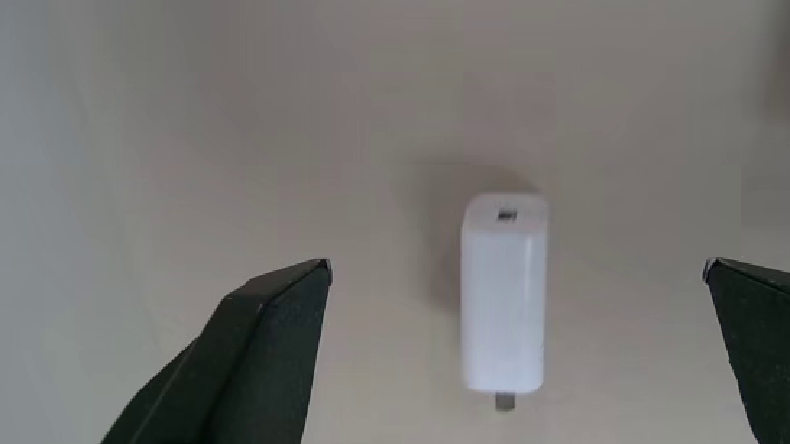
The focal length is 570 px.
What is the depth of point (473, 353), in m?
0.161
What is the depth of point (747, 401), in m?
0.090
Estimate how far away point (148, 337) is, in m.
0.220
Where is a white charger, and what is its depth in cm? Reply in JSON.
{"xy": [502, 310], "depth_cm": 15.6}
